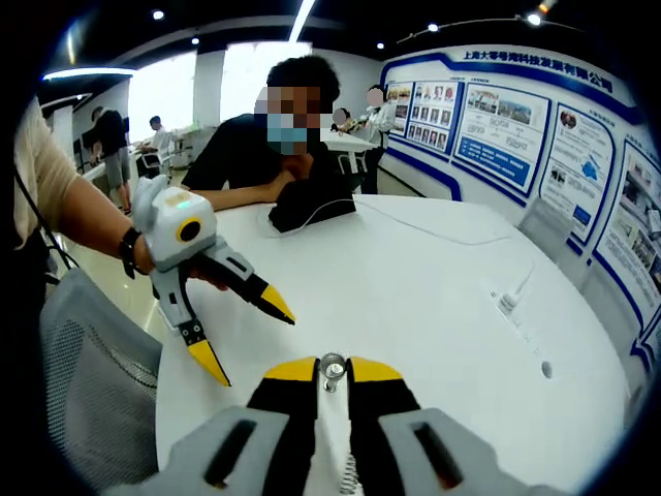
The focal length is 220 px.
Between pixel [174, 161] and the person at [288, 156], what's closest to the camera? the person at [288, 156]
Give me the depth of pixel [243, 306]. 290 mm
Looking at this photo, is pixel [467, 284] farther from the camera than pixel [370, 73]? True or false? false
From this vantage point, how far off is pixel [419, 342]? 272 mm
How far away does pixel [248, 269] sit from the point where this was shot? 226 mm
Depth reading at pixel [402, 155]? 3266 mm
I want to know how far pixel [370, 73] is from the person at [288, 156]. 4331 mm
